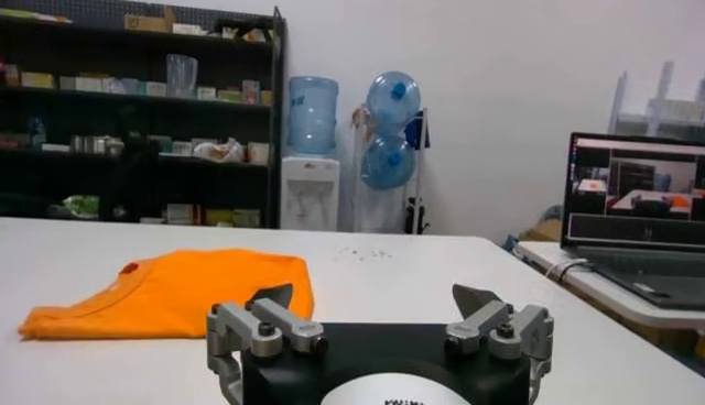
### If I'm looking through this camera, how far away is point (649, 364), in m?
Approx. 0.406 m.

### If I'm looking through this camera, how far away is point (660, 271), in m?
Approx. 0.658 m.

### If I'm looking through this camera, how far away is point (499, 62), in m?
Approx. 2.178 m.

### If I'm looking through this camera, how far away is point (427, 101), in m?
Approx. 2.192 m.

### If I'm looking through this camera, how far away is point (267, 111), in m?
Approx. 2.080 m.

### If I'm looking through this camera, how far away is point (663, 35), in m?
Approx. 2.237 m.

